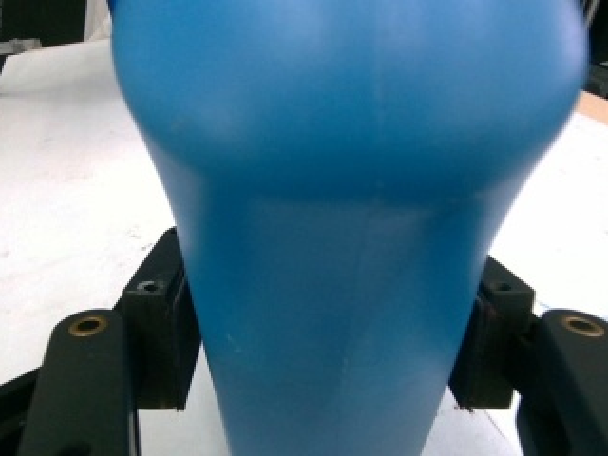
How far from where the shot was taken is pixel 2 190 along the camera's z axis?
286 millimetres

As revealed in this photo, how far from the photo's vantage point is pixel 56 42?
154.6 cm

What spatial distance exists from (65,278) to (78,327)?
187mm

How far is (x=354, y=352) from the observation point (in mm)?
62

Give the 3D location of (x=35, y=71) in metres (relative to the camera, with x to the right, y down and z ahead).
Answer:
(-0.327, -0.191, 0.472)

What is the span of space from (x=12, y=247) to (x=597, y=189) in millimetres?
384

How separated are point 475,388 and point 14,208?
305 millimetres

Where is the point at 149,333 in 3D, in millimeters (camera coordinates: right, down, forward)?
(-28, 19, 71)

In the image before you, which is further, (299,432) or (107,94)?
(107,94)

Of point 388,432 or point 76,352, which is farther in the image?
point 388,432

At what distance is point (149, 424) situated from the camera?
0.165 metres

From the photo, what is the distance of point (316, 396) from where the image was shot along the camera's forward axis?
70mm

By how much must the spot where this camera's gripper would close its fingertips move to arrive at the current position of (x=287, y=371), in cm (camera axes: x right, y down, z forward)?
(-0.2, 1.7, -4.6)

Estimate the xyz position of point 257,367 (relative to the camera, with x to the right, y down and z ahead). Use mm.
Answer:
(-8, 23, 68)

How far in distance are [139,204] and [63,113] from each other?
0.189 metres

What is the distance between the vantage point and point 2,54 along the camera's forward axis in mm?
1504

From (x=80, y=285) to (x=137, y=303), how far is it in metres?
0.178

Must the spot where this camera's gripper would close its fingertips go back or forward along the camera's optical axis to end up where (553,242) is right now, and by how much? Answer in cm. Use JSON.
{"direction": "forward", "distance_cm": 14.0}

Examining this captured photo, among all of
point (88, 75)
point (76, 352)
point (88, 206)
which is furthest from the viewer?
point (88, 75)

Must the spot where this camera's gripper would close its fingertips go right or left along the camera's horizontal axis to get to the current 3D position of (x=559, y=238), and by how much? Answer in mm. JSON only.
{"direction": "right", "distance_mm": 151}

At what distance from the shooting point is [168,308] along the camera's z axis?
0.071 metres

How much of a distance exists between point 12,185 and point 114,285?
150 mm

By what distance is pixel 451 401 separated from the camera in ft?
0.582

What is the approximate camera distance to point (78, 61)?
0.497m

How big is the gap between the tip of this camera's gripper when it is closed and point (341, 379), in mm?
50

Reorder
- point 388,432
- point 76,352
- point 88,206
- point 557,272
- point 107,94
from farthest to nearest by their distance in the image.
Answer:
point 107,94 → point 88,206 → point 557,272 → point 388,432 → point 76,352

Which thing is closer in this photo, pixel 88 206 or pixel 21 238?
pixel 21 238
